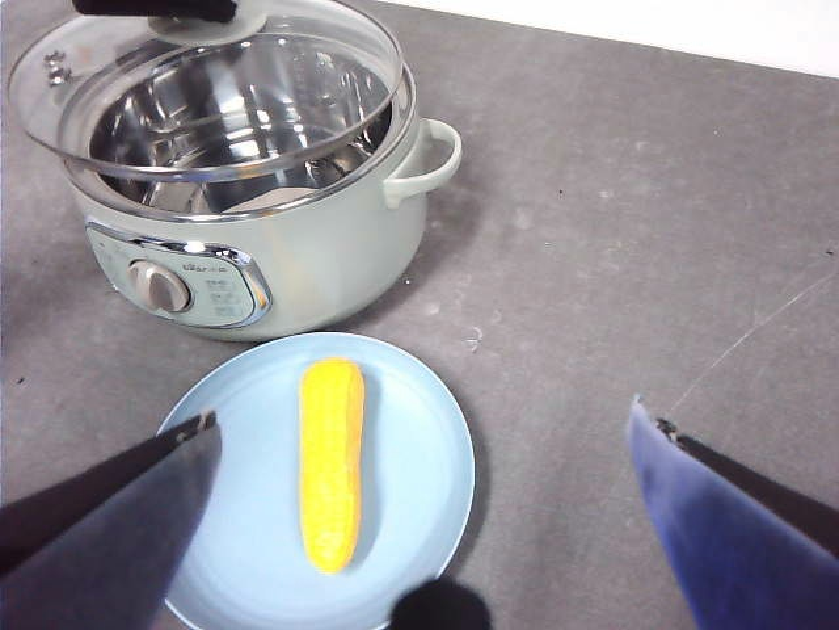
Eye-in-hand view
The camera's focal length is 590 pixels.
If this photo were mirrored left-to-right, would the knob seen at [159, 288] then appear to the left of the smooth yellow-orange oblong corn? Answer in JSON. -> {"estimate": "no"}
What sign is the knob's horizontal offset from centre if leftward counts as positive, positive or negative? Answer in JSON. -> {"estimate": "positive"}
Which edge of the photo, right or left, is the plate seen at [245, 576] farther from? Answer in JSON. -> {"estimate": "right"}
